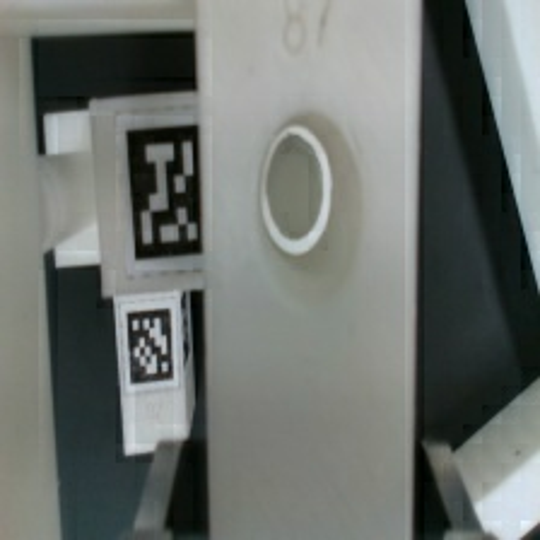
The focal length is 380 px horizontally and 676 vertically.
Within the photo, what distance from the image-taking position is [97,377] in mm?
215

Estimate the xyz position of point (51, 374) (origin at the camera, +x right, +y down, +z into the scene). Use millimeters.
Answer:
(-124, 34, 213)

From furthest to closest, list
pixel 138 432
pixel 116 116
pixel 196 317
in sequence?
pixel 196 317 > pixel 138 432 > pixel 116 116

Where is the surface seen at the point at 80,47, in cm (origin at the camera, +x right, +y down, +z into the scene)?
(-9.9, -6.3, 19.5)

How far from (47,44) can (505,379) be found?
264mm

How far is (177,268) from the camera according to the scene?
107 mm

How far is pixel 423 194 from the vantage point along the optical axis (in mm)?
202

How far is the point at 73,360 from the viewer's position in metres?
0.214

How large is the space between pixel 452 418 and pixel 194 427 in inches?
5.73

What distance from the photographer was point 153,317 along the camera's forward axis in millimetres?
182

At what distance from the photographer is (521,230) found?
0.204 metres

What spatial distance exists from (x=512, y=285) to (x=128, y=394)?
0.664 ft

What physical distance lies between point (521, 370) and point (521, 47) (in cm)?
10.2

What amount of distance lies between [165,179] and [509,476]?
18.0 centimetres

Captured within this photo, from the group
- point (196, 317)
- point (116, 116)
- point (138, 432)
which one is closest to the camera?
point (116, 116)

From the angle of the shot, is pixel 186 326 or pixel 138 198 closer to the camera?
pixel 138 198

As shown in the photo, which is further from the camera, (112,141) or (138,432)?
(138,432)

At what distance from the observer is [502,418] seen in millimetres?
210

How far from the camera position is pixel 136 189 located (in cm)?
10.6

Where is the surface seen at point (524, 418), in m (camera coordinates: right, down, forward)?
(0.132, 0.045, 0.200)

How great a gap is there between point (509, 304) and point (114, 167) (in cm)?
20.2

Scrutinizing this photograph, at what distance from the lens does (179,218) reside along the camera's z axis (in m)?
0.106

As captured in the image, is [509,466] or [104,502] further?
[104,502]
